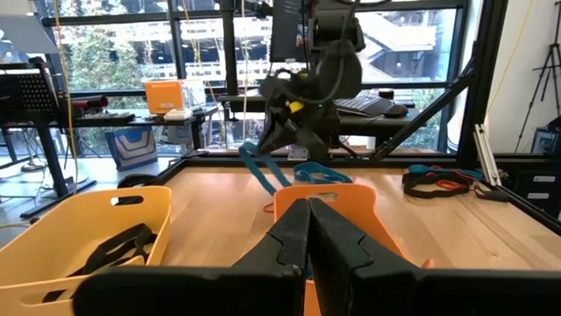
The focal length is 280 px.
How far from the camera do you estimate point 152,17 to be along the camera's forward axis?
3.129m

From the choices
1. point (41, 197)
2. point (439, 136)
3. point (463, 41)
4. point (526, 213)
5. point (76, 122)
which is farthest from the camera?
point (439, 136)

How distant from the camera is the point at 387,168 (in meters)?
0.697

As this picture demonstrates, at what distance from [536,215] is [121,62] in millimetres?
3845

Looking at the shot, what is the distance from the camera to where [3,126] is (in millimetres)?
1922

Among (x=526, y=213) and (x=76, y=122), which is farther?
(x=76, y=122)

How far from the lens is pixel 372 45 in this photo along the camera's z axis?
3231 mm

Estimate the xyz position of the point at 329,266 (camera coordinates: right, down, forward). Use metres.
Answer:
(0.012, 0.028, 0.075)

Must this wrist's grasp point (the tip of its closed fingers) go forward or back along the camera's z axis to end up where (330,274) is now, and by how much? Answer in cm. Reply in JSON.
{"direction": "back", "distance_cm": 3.6}

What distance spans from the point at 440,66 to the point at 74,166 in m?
4.132

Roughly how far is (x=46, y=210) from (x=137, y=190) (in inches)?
95.45

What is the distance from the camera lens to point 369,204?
0.400m

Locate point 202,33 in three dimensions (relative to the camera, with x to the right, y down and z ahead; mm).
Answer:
(-910, -1437, 3198)

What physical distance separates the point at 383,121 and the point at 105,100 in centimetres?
228.1

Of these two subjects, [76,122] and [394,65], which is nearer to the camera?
[76,122]

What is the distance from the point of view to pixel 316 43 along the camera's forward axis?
0.441 m

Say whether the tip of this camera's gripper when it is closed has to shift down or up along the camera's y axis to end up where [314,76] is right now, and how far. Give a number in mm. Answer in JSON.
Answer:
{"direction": "up", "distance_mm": 141}

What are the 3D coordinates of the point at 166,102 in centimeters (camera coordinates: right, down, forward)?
(-85.2, -42.8, 207.2)

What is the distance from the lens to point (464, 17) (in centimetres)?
299.6

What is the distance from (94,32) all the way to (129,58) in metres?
0.462

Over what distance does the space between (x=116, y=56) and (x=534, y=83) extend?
4604 mm

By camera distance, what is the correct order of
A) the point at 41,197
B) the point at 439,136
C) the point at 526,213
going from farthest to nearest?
the point at 439,136, the point at 41,197, the point at 526,213

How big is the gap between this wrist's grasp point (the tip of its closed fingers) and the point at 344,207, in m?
0.324

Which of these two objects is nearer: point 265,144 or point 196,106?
point 265,144

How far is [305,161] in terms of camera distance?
28.51 inches

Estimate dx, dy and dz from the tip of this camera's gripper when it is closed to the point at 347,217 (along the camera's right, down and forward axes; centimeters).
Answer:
(8.6, 6.5, 31.3)

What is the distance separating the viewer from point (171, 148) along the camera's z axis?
331.9cm
